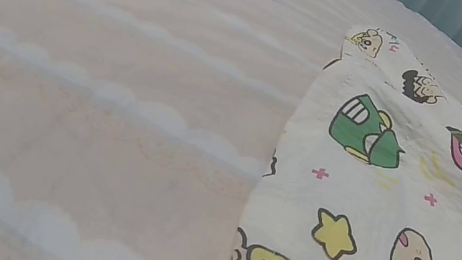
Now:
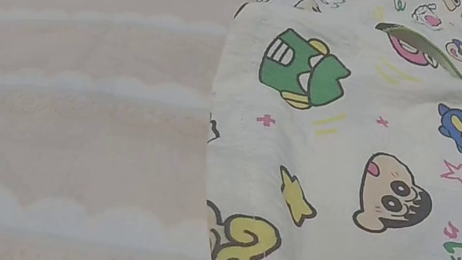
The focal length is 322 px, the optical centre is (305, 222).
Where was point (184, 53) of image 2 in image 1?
[161, 182]
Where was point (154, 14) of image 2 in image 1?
[151, 98]
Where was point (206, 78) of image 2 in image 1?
[172, 241]
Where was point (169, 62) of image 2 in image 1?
[133, 194]
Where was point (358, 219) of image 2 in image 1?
moved
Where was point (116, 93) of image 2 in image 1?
[35, 232]
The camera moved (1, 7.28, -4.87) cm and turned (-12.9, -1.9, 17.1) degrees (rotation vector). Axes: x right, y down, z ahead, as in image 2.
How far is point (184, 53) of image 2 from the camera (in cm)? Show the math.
Match in image 1: (161, 182)
Lens distortion: too large to triangulate
Depth by eye ≈ 16.8 cm
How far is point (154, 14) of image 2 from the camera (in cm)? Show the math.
Match in image 1: (151, 98)
Lens distortion: too large to triangulate
Depth by eye ≈ 18.5 cm
